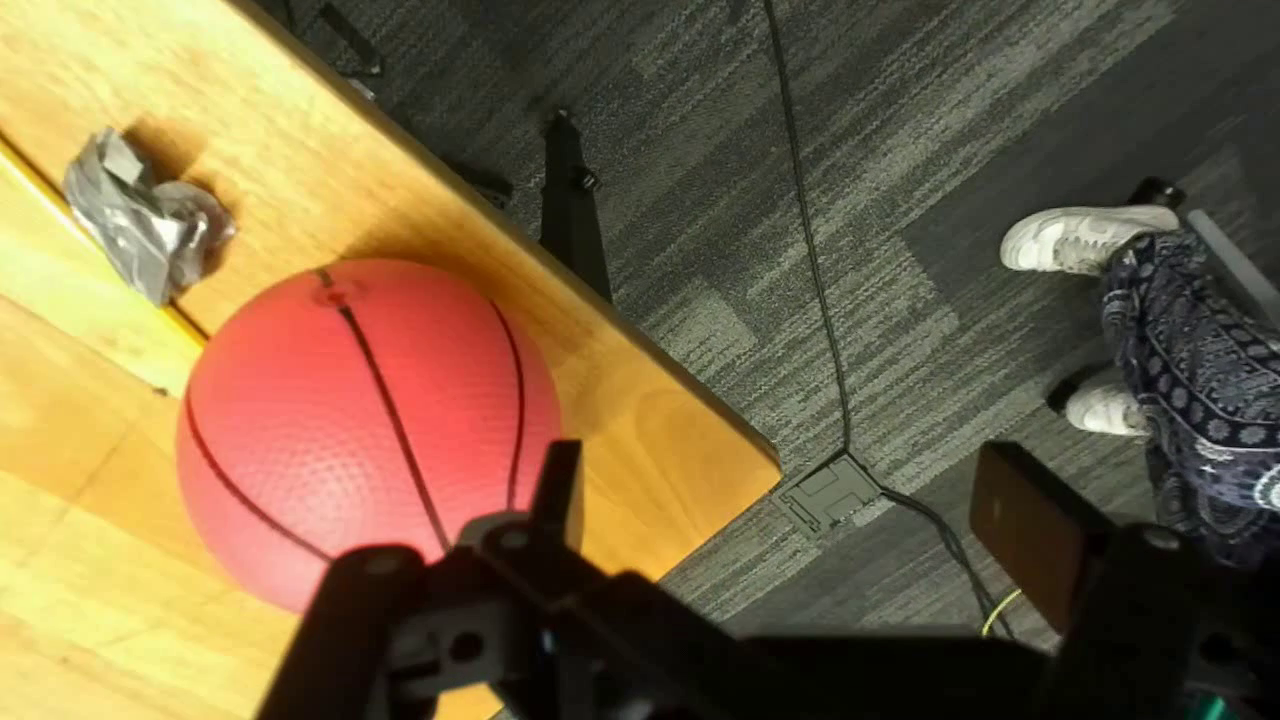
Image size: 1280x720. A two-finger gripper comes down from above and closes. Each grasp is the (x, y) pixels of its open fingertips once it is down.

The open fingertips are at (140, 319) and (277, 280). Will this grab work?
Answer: No

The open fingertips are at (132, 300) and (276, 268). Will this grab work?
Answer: No

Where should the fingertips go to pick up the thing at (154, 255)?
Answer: [[37, 220], [273, 194]]

